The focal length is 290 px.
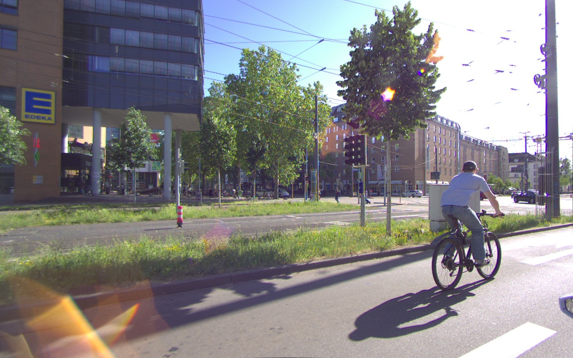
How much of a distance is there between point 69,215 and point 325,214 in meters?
12.5

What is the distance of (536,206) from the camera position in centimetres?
1297

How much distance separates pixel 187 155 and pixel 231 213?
48692 millimetres

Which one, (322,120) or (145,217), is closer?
(145,217)

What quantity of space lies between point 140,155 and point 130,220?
15259mm

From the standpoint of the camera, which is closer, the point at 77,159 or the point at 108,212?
the point at 108,212

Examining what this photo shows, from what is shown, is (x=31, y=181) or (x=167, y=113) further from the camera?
(x=167, y=113)

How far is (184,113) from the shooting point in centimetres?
3562

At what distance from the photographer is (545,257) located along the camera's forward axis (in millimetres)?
6085

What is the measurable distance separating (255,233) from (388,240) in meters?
4.55

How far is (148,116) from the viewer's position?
37512 millimetres

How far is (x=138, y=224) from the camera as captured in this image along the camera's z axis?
1192 centimetres

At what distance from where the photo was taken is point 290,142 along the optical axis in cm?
4655

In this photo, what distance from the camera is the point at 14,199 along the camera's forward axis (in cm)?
2714

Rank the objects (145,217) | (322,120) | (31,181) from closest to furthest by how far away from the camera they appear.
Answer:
1. (145,217)
2. (31,181)
3. (322,120)

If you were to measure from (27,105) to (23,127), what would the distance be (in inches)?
79.8

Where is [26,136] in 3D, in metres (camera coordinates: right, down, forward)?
(-24.68, -4.03, 27.64)

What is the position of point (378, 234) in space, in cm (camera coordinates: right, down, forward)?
(249, 143, 813)

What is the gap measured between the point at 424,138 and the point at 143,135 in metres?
71.5

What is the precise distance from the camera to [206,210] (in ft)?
55.9

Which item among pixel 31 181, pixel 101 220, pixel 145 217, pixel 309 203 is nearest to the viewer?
pixel 101 220

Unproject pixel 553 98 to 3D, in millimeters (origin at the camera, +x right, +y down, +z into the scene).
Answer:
(11645, -3519, 12939)

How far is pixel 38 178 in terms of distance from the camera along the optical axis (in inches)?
1104
